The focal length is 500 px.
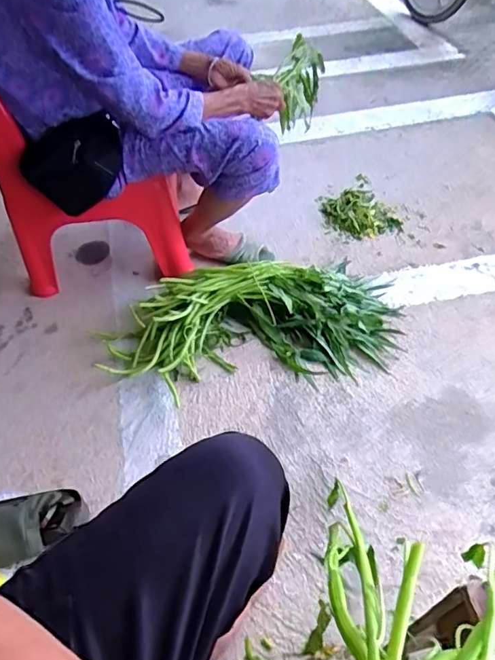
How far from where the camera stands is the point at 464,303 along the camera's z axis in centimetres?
124.0

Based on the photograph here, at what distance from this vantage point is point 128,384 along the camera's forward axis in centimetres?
108.4

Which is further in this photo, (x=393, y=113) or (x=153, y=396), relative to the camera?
(x=393, y=113)

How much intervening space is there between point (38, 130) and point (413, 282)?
924mm

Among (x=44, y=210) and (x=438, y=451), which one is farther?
(x=44, y=210)

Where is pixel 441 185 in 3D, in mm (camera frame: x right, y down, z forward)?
(581, -433, 1517)

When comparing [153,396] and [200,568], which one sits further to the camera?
[153,396]

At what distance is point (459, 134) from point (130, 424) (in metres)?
1.466

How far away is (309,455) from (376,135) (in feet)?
4.026

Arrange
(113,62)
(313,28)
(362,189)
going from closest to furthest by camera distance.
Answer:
(113,62)
(362,189)
(313,28)

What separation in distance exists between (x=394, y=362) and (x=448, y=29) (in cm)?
198.3

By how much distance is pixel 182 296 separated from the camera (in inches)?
44.82

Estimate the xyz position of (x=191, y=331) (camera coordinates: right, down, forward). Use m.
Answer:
(-0.124, 0.004, 1.106)

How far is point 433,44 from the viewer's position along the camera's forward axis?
2211 millimetres

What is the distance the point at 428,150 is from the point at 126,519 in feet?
5.128

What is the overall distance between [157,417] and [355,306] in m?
0.519

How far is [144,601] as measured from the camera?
0.412 metres

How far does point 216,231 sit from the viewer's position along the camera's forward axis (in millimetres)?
1296

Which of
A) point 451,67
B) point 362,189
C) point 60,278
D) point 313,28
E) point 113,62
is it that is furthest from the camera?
point 313,28

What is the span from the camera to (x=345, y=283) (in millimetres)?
1233

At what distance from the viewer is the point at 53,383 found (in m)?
1.093

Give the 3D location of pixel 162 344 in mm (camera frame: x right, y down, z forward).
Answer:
(-189, 33, 1126)

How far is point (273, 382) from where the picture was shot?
3.578ft
